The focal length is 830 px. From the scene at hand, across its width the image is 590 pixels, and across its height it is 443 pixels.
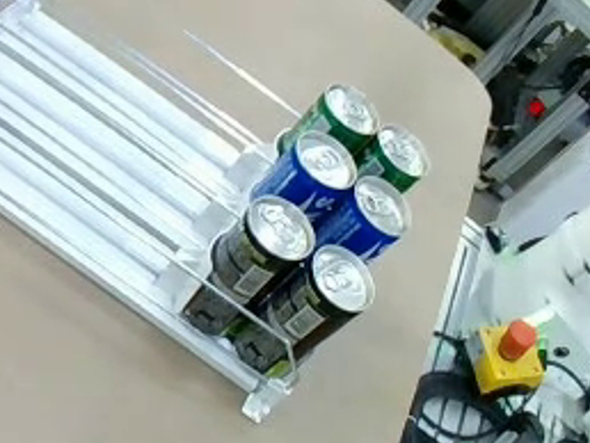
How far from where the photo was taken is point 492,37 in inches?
112.11

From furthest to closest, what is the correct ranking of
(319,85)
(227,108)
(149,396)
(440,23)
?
(440,23) > (319,85) > (227,108) > (149,396)

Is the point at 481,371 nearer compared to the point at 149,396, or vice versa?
the point at 149,396

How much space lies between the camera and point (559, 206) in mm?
2382

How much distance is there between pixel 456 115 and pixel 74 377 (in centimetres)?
66.9

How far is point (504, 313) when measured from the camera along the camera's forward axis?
1072 millimetres

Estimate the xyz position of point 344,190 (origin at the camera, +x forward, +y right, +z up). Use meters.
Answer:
(0.597, 0.036, 0.023)

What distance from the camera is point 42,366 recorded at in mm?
539

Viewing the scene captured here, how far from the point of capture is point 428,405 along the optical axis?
3.109 feet

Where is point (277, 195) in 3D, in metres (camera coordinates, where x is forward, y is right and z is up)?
(0.608, -0.012, 0.019)

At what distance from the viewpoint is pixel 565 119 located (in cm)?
248.3

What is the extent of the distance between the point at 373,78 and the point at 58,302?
54.7 cm

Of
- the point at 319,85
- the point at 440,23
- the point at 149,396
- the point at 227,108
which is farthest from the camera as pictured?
the point at 440,23

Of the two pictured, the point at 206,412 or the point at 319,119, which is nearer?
the point at 206,412

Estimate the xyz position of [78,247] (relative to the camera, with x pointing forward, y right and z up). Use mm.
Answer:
(605, -161, -18)

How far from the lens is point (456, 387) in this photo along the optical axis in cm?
98.2

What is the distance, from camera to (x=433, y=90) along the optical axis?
1.06m

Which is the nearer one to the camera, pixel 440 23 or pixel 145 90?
pixel 145 90

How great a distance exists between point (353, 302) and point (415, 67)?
58.3 centimetres

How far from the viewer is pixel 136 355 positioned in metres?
0.59

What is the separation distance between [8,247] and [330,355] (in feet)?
0.93

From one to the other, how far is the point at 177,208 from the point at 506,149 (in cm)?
221.3

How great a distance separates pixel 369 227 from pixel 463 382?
0.46 m
